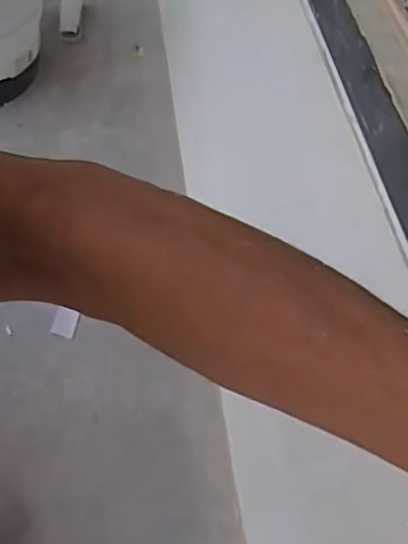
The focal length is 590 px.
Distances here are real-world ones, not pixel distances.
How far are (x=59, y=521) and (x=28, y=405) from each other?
0.13m

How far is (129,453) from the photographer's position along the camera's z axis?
68.8cm

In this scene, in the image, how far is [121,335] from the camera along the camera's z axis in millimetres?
740

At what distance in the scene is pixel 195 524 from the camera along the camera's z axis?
672 mm

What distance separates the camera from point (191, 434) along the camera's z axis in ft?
2.29

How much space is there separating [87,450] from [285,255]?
0.52m

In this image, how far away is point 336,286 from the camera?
9.06 inches

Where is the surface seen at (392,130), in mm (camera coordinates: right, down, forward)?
(126, -96, 402)

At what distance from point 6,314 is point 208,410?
0.27m

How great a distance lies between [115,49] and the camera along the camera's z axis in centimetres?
101.2

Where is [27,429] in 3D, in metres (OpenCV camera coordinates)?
(-0.201, 0.176, 0.678)

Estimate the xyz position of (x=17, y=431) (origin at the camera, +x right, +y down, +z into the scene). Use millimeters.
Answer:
(-211, 178, 675)

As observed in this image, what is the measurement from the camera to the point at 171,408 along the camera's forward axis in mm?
707

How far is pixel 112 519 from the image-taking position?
2.183ft

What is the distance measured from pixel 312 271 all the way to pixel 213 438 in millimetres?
503

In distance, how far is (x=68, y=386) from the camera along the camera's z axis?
2.308 ft
